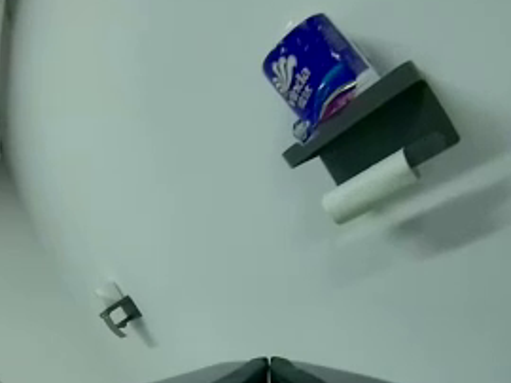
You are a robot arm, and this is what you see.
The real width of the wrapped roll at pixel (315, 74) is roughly 9.1cm.
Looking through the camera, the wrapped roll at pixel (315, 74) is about 26.8cm away.
